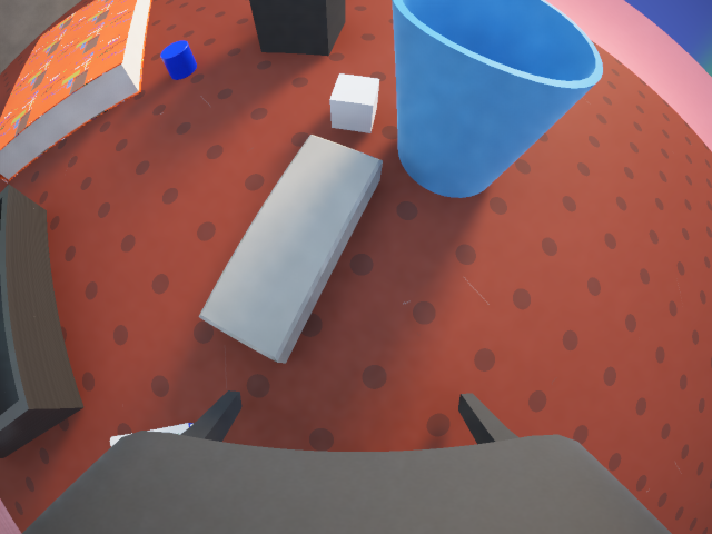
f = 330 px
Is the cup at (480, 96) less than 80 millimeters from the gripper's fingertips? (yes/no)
No.
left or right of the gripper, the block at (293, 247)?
left
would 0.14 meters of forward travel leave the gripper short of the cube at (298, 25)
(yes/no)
No.
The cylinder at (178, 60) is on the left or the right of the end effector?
left
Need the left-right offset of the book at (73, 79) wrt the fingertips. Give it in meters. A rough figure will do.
0.20 left
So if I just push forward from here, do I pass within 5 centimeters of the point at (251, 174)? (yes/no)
No.
